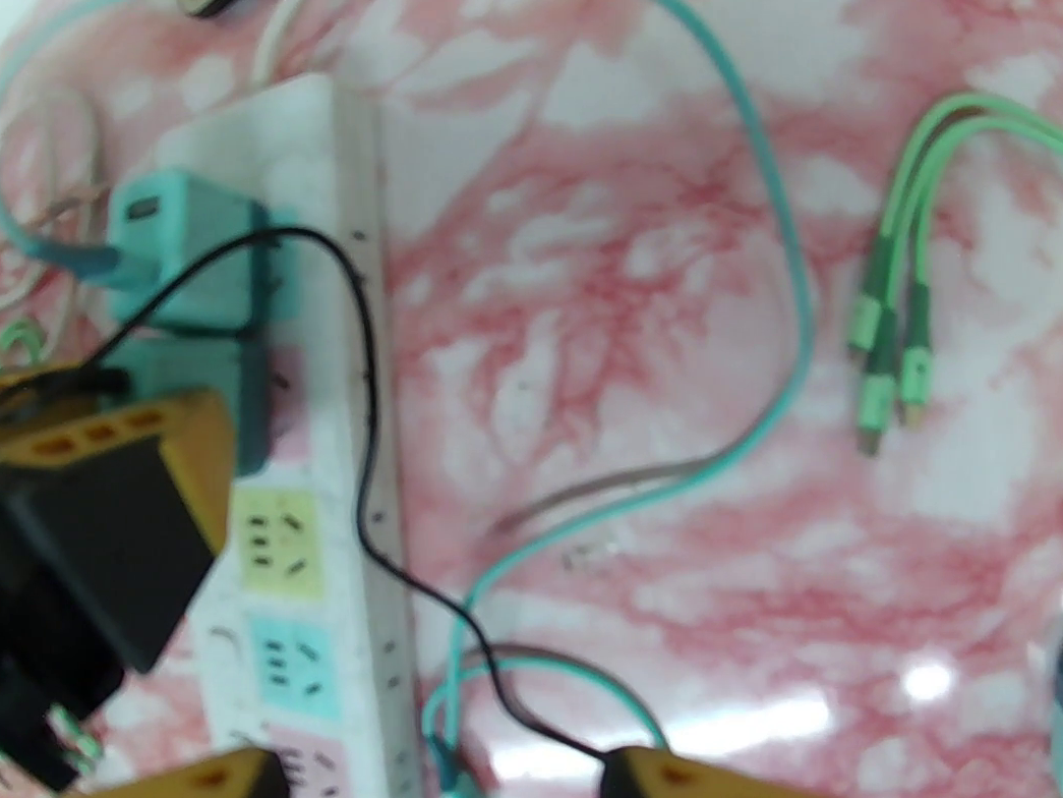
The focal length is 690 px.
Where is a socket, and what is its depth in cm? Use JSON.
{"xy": [279, 546], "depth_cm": 20.4}
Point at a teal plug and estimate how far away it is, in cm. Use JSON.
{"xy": [171, 216], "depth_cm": 15.2}
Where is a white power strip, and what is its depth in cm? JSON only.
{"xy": [302, 639], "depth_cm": 20.6}
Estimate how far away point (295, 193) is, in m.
0.18
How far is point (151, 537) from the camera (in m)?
0.13
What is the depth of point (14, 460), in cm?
12.1
